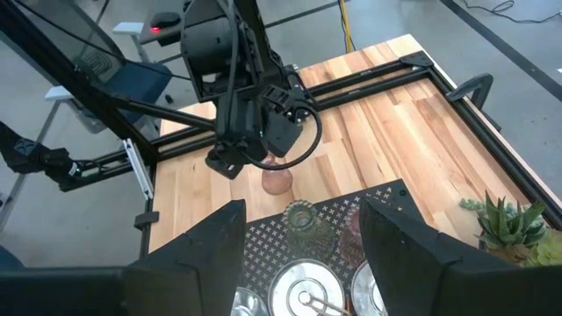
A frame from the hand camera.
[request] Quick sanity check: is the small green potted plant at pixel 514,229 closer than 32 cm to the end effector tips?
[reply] No.
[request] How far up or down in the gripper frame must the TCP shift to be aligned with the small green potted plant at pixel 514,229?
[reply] 16.2 cm down.
